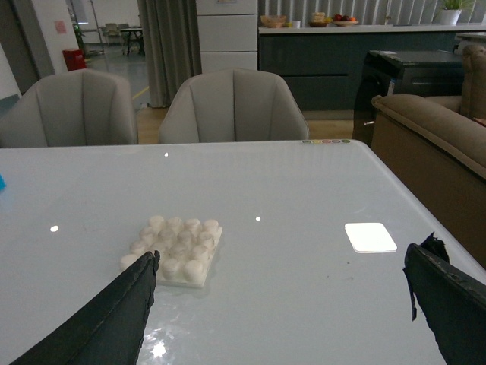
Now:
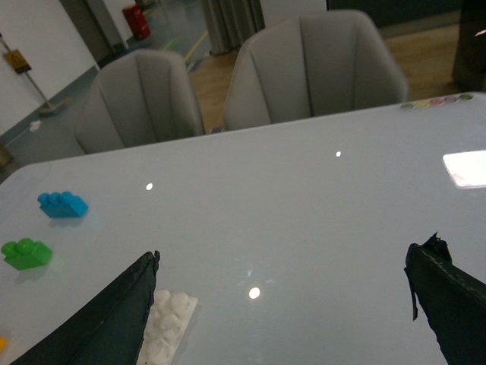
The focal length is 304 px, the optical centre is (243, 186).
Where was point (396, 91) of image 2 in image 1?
[300, 135]
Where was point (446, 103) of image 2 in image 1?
[333, 143]
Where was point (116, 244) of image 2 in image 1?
[35, 215]
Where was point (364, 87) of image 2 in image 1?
[278, 130]
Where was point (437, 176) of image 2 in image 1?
[322, 182]
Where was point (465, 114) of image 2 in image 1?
[345, 151]
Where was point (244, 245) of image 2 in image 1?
[166, 217]
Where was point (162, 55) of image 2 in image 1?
[109, 76]
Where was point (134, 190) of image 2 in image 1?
[61, 177]
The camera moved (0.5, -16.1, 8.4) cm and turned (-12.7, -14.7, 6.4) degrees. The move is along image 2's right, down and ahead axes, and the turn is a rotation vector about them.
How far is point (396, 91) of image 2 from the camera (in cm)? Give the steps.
In image 1: (300, 135)
Lens distortion: small
Corrected for the turn = (300, 135) rotated by (12.7, 14.7, -6.4) degrees = (383, 41)
Parallax in y = 41 - 91 = -50 px
Pixels from centre = 41 - 186 = -145 px
Depth = (focal length * move down - pixels from centre * move ahead) / parallax = (304 * (-16.1) - (-145) * 8.4) / (-50) = (-4894.4 - (-1218)) / (-50) = -3676.4 / (-50) = 73.5 cm
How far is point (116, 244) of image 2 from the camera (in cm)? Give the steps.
In image 1: (35, 215)
Lens distortion: small
Corrected for the turn = (35, 215) rotated by (12.7, 14.7, -6.4) degrees = (135, 164)
Parallax in y = 164 - 244 = -80 px
Pixels from centre = 164 - 186 = -22 px
Depth = (focal length * move down - pixels from centre * move ahead) / parallax = (304 * (-16.1) - (-22) * 8.4) / (-80) = (-4894.4 - (-184.8)) / (-80) = -4709.6 / (-80) = 58.9 cm
